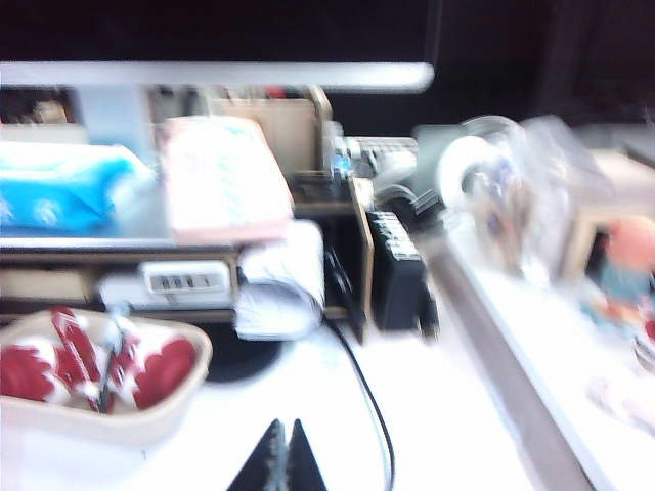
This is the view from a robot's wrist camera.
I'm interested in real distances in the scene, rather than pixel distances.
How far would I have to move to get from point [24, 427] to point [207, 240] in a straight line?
20.7 centimetres
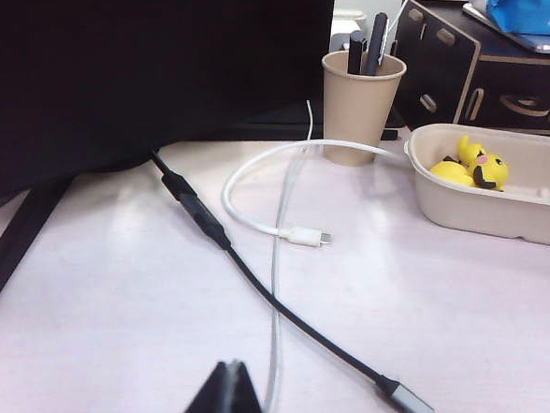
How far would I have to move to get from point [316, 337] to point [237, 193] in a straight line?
15.9 centimetres
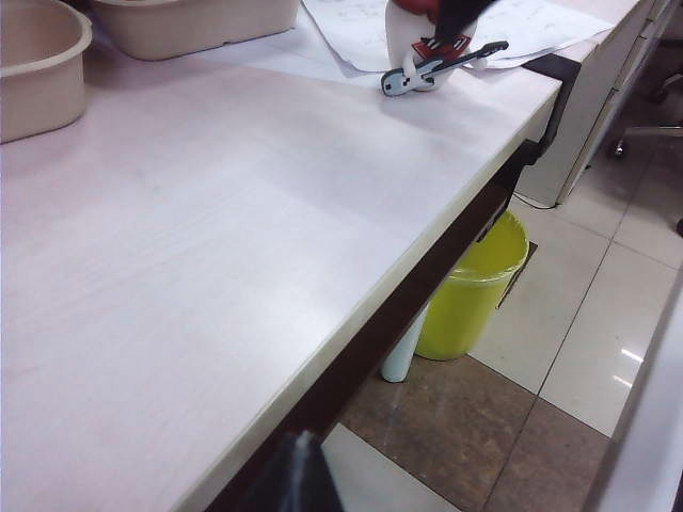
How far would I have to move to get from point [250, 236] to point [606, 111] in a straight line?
134.6 centimetres
